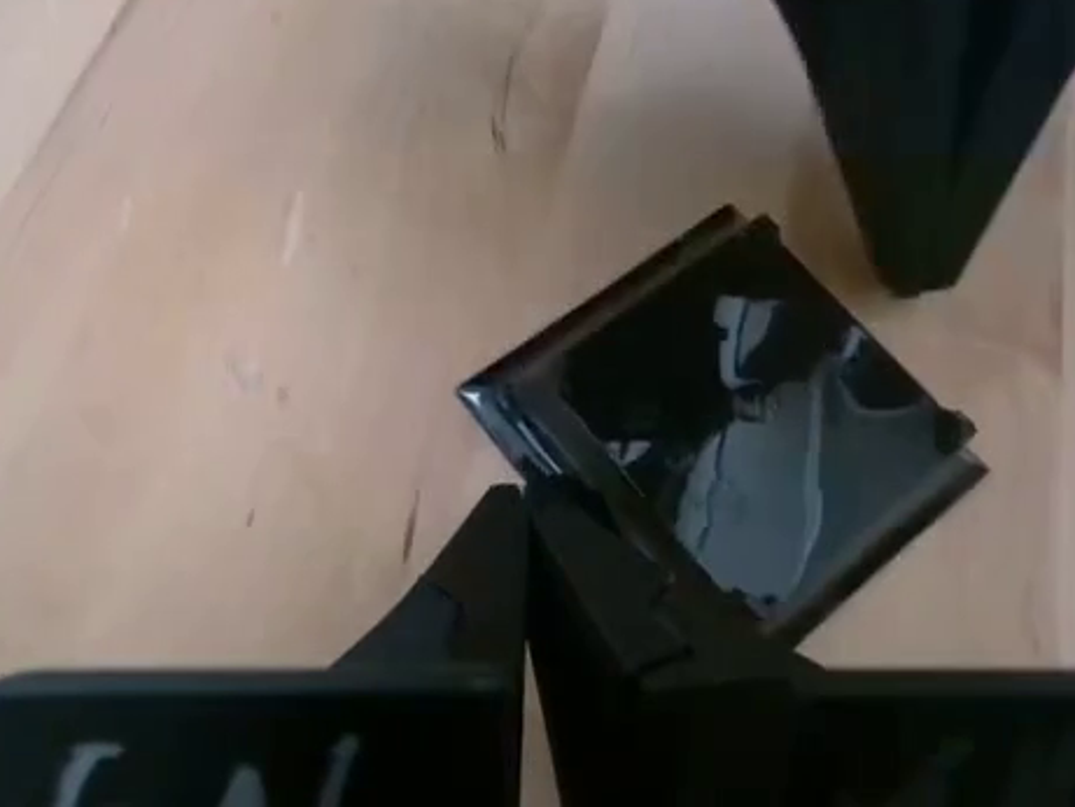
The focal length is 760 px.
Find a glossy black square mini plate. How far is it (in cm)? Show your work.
Position in the image: (710, 400)
Edges: (596, 297), (871, 573)
Size in the image = sqrt((871 - 596)^2 + (573 - 297)^2) = 390 px
Real size: about 5.9 cm
Distance from the camera = focal length * real size / size in the image = 760 * 5.9 / 390 = 11.5 cm
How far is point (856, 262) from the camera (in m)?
0.135
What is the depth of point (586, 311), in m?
0.125
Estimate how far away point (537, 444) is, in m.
0.115
